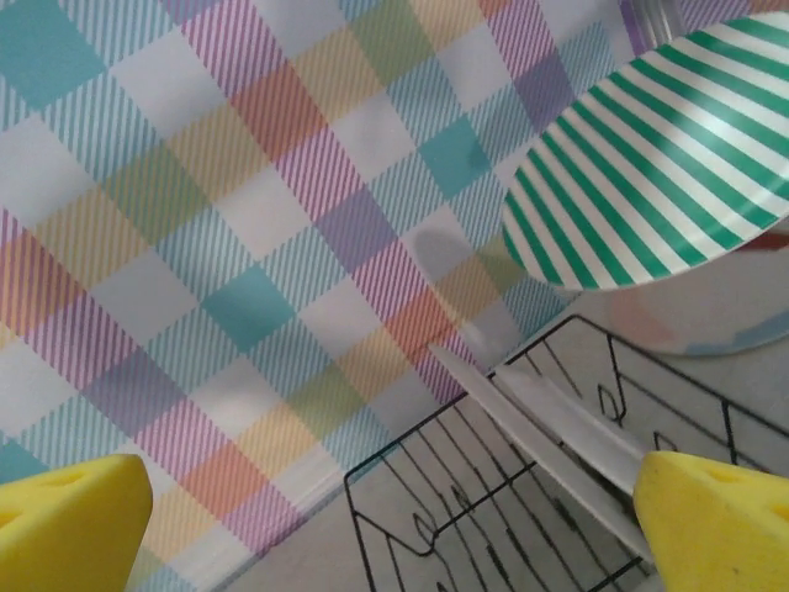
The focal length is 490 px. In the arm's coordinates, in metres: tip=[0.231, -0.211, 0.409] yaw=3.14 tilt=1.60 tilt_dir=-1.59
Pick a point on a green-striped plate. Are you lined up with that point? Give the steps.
Green-striped plate: at (658, 173)
Spot straight below the gripper: below the image
Gap right in the image ≈ 0.173 m
Gap up in the image ≈ 0.275 m
Image right, in the arm's axes = (cos(yaw), sin(yaw)) = (cos(3.14), sin(3.14)) = (-1.000, 0.002)
Image up, in the arm's axes = (-sin(yaw), cos(yaw)) = (-0.002, -1.000)
Move = gap right × image right + gap up × image up = 0.173 × (-1.000, 0.002) + 0.275 × (-0.002, -1.000) = (-0.174, -0.275) m
New position = tip + move = (0.231, -0.211) + (-0.174, -0.275) = (0.057, -0.486) m
Length of the move = √((-0.174)² + (-0.275)²) = 0.325 m
Lined up (within 0.02 m)? 0.325 ≥ 0.02, so no
